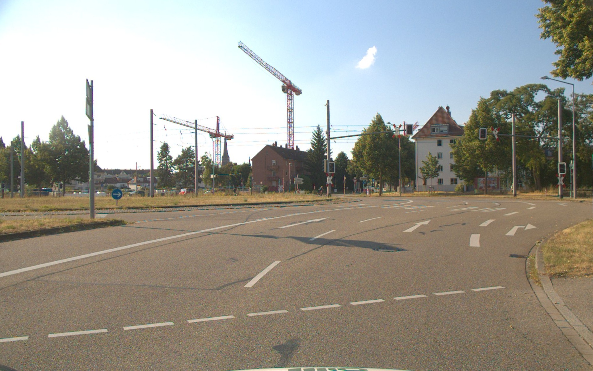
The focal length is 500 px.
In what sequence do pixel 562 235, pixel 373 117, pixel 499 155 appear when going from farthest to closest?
pixel 373 117, pixel 499 155, pixel 562 235

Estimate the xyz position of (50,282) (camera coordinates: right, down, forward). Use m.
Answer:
(-3.91, 1.48, 7.76)

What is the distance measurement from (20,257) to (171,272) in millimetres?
3981

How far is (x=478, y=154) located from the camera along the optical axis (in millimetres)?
58753

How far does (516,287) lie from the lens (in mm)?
7383

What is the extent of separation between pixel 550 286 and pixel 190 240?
9.15 metres

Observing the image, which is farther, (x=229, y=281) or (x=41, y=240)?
(x=41, y=240)

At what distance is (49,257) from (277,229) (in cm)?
785

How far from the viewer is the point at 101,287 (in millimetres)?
7403

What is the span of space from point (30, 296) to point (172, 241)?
6.89 meters

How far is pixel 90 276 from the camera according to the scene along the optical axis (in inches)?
324

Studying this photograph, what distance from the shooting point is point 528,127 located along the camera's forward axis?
60.6 meters

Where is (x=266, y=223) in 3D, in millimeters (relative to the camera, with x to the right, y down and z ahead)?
(-1367, 1497, 19301)

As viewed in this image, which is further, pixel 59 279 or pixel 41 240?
pixel 41 240

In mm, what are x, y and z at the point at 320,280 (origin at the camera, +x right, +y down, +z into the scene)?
(297, 1496, 7963)

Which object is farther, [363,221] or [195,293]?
[363,221]

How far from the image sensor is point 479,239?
13.6 m

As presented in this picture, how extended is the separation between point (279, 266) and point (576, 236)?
27.0 ft

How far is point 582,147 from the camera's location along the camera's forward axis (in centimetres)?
6628

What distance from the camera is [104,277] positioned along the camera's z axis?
26.8ft

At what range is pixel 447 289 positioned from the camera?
7320mm

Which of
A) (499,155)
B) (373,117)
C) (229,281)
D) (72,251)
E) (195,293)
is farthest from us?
(373,117)

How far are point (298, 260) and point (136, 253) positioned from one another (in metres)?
3.75
